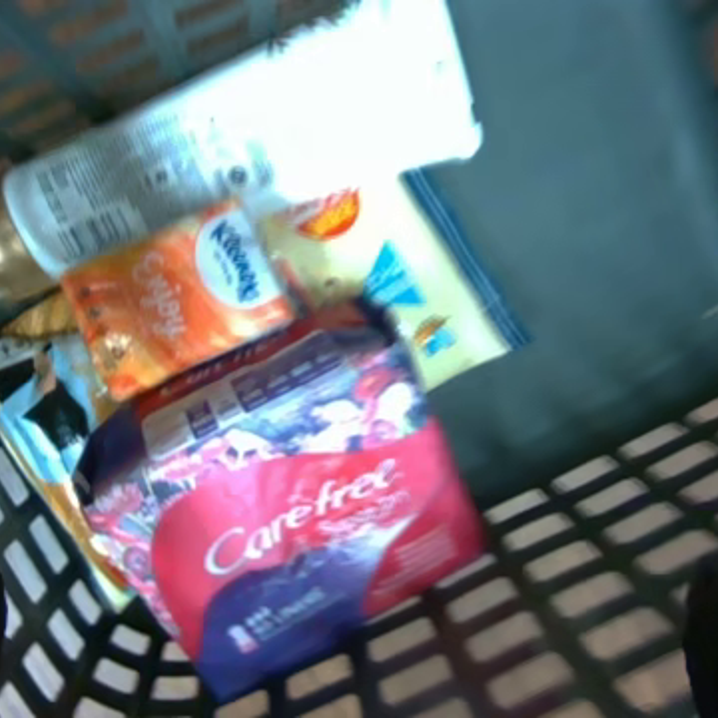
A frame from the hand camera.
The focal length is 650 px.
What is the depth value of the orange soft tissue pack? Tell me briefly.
Roughly 23.6 cm from the viewpoint.

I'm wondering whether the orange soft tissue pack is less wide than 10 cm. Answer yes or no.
yes

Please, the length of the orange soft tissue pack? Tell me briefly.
7.3 cm, roughly.

